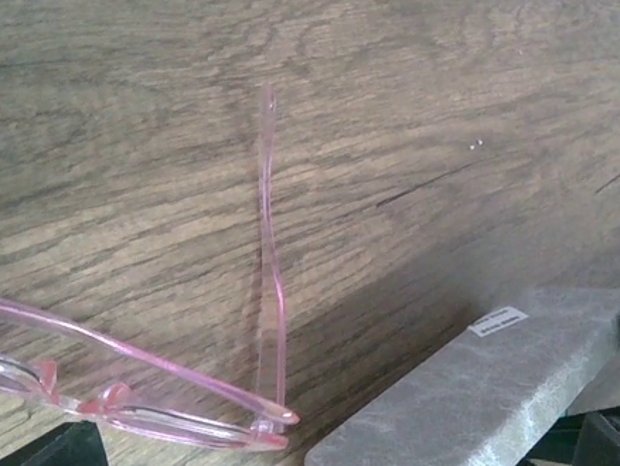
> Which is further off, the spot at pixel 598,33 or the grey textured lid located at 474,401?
The spot at pixel 598,33 lies farther out.
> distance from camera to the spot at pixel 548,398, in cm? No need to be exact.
20 cm.
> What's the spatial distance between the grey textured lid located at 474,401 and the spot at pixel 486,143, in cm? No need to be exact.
I get 18 cm.
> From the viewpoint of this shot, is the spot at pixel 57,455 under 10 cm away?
yes
